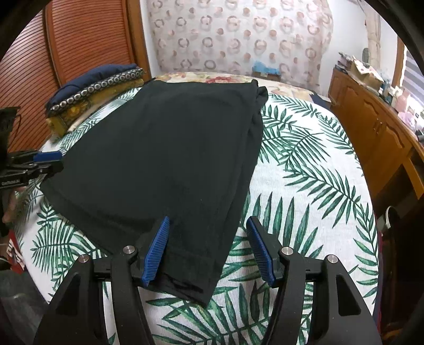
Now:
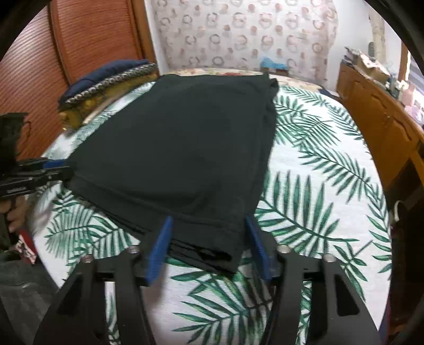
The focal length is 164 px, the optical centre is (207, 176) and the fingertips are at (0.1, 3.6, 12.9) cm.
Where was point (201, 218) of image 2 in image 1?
[173, 247]
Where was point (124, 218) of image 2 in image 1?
[100, 240]
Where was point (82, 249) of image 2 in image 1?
[64, 266]
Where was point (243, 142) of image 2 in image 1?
[222, 162]
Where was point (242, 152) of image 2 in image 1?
[220, 174]
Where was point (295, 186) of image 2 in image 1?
[276, 210]
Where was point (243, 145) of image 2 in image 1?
[222, 165]
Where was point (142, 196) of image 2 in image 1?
[116, 219]
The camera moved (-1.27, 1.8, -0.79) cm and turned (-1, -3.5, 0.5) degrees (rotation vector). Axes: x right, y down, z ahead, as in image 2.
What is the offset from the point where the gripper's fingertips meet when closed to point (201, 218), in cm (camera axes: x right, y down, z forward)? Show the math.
In image 1: (173, 247)
Lens distortion: too large to triangulate
Depth ≈ 11.7 cm
Right of the camera = (x - centre x) × depth / focal length = (201 - 207) × 11.7 / 164 = -0.4 cm
Down from the camera = (y - centre y) × depth / focal length = (218 - 176) × 11.7 / 164 = 3.0 cm
From the fingertips = (right, down, depth) - fingertips = (-0.4, 3.0, 11.7) - (0.1, 3.6, 12.9) = (-0.5, -0.6, -1.2) cm
Would closing now pinch that exact spot? yes
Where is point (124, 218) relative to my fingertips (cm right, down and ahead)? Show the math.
In image 1: (100, 240)
Lens distortion: too large to triangulate
Depth ≈ 12.9 cm
Right of the camera ≈ -7.3 cm
Down from the camera ≈ 3.7 cm
From the fingertips = (right, down, depth) - fingertips = (-7.3, 3.7, 12.9) - (0.1, 3.6, 12.9) = (-7.4, 0.1, 0.0) cm
Would closing now pinch that exact spot? no
